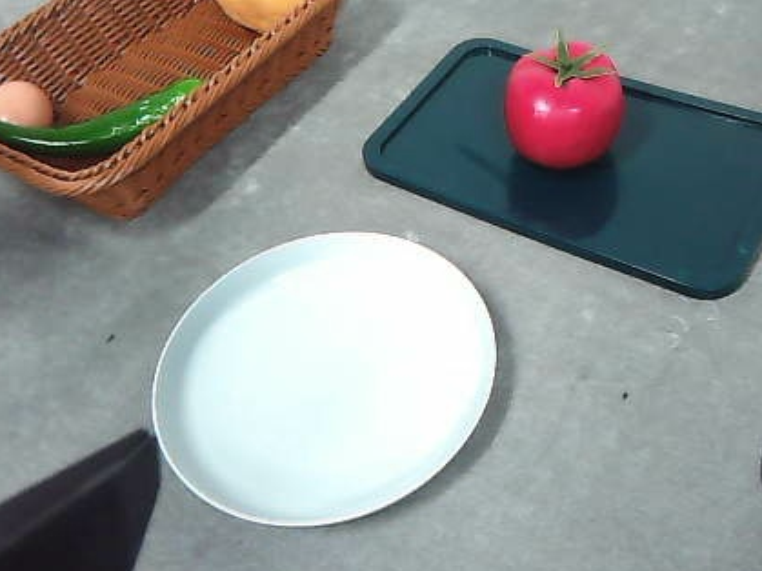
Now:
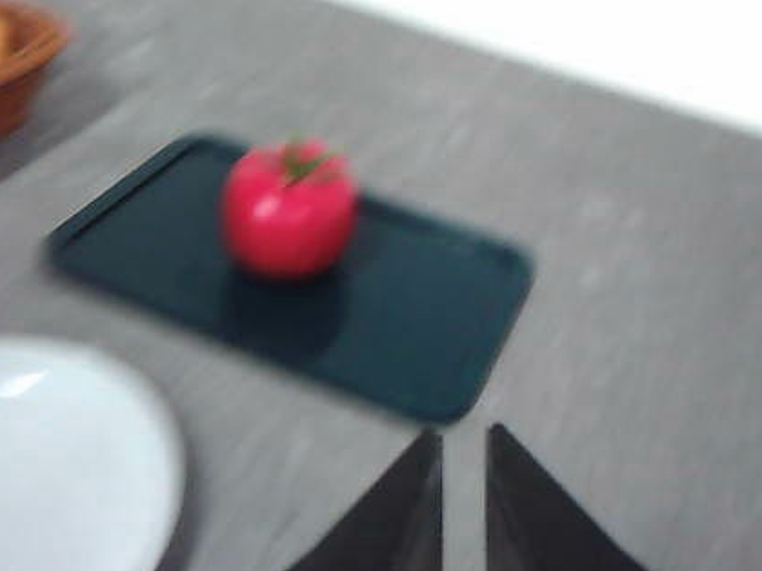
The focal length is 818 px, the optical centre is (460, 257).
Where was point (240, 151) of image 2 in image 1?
[513, 52]
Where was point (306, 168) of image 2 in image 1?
[575, 67]
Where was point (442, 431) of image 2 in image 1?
[716, 303]
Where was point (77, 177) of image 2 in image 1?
[378, 89]
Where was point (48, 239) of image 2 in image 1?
[363, 147]
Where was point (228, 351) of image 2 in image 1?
[518, 236]
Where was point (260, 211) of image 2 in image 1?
[536, 110]
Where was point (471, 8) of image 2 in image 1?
out of view
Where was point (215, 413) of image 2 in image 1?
[513, 289]
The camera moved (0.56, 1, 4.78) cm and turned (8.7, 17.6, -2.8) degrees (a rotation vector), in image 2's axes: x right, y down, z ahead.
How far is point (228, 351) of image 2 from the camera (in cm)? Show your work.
Same point in image 1: (518, 236)
Lens distortion: small
Corrected for the turn = (518, 236) rotated by (-8.7, -17.6, 2.8) degrees = (260, 359)
Parallax in x = 260 - 228 = 32 px
Pixels from centre = 260 - 460 = -200 px
Depth = (focal length * move right - pixels from centre * move ahead) / parallax = (818 * 0.56 - (-200) * 4.78) / 32 = (458.08 - (-956)) / 32 = 1414.08 / 32 = 44.2 cm
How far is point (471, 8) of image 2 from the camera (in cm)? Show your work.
Same point in image 1: out of view, so can't triangulate
Depth: about 77.6 cm
